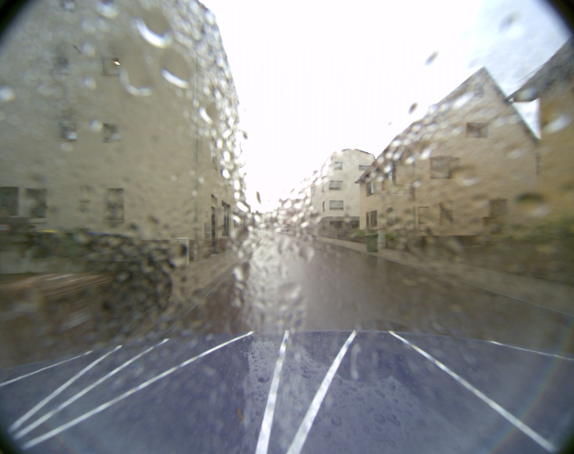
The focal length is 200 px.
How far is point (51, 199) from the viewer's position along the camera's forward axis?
27.9 ft

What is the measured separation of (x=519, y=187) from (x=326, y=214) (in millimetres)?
18446

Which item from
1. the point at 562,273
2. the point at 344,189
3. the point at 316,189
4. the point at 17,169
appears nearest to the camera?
the point at 562,273

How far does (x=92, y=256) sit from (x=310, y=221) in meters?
32.9

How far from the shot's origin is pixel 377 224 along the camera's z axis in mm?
16091

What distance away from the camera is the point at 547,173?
6010 mm

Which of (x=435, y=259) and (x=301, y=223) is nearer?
(x=435, y=259)

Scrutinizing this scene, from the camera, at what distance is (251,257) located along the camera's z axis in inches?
434

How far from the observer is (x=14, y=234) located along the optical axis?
6.23m

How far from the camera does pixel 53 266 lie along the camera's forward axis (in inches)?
258

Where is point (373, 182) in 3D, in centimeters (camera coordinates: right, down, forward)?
(698, -378, 1648)

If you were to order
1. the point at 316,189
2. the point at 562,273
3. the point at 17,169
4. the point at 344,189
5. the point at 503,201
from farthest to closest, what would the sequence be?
1. the point at 316,189
2. the point at 344,189
3. the point at 503,201
4. the point at 17,169
5. the point at 562,273

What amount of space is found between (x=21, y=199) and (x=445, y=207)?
20568mm

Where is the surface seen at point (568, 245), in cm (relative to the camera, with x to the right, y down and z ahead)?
(708, 40, 508)

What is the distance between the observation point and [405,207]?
12550 mm

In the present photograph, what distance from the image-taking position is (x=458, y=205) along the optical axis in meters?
11.7

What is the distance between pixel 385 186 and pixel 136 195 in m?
15.2

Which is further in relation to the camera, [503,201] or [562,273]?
[503,201]

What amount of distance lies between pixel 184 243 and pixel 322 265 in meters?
5.45

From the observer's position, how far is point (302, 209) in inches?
1770

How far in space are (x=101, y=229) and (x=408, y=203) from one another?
52.0 feet

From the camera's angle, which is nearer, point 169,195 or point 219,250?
point 169,195

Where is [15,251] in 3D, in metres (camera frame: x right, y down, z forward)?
(-8.40, 0.69, 6.21)
